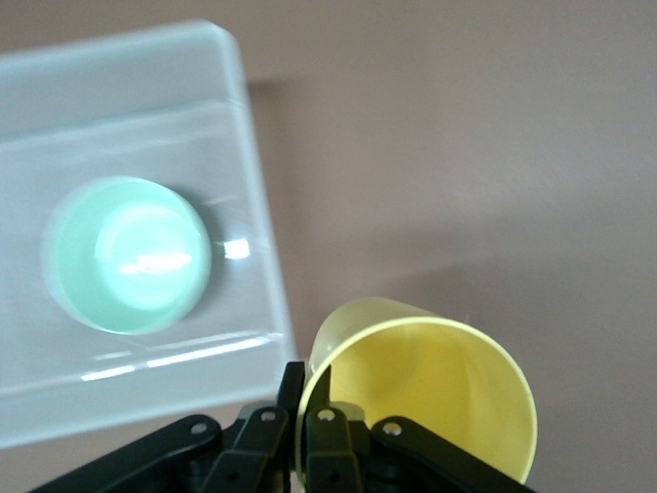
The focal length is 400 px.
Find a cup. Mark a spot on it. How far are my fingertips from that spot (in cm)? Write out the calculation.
Where the fingertips would meet: pixel (306, 401), depth ≈ 16.4 cm
Cup: pixel (400, 359), depth ≈ 20.8 cm
Ahead = object depth - fingertip depth = 20.8 - 16.4 = 4.4 cm
Right of the fingertips ≈ 4.6 cm
Down from the fingertips ≈ -0.5 cm
Total distance = √(ahead² + right² + down²) = √(4.4² + 4.6² + (-0.5)²) = 6.4 cm
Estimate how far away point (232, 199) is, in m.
0.347
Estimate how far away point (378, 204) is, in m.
0.353
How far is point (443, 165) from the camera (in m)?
0.356
